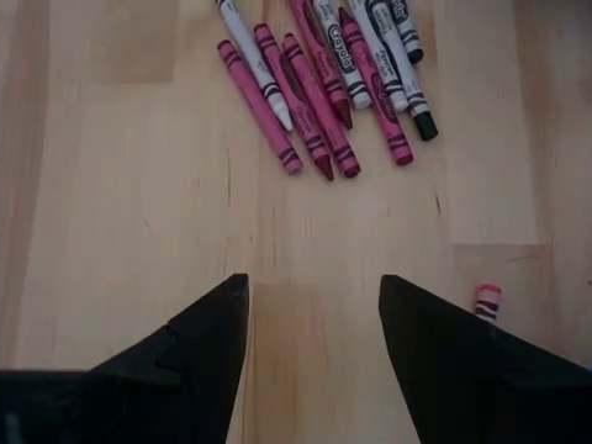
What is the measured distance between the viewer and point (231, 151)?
0.652 ft

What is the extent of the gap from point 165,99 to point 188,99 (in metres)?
0.012

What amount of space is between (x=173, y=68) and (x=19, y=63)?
0.085 metres

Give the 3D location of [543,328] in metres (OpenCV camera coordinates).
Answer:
(0.111, 0.048, 0.181)

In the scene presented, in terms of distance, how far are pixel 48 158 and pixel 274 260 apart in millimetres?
127

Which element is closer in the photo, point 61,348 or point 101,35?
point 61,348

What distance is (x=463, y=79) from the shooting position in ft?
0.684

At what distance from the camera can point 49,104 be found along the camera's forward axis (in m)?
0.204

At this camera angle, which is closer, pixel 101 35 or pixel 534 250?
pixel 534 250

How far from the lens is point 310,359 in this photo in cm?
17.7

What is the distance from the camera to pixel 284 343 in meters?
0.179

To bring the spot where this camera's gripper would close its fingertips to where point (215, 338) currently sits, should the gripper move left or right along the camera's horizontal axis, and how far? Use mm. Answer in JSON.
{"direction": "left", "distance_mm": 20}

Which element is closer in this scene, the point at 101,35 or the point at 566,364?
the point at 566,364

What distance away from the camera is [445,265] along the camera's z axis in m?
0.187

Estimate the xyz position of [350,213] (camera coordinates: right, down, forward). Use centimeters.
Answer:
(2.6, -0.4, 19.2)

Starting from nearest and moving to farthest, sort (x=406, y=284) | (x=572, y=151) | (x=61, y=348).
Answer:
1. (x=406, y=284)
2. (x=61, y=348)
3. (x=572, y=151)

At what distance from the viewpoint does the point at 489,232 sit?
19.1cm

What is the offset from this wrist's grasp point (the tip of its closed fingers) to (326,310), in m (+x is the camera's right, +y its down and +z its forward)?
(0.007, 0.020, 0.073)

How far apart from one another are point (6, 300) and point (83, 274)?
3.8 cm

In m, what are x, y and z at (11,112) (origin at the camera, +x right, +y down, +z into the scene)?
(-0.150, -0.057, 0.203)

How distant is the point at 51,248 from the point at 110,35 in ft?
0.390

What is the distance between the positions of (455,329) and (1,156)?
0.738ft

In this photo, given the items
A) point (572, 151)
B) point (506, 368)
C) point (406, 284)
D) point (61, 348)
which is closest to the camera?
point (506, 368)

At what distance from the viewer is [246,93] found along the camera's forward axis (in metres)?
0.200

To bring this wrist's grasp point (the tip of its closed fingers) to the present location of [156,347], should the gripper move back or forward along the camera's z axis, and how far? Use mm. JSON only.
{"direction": "back", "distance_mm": 46}

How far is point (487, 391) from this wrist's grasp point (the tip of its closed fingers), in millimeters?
53

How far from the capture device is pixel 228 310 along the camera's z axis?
3.15 inches
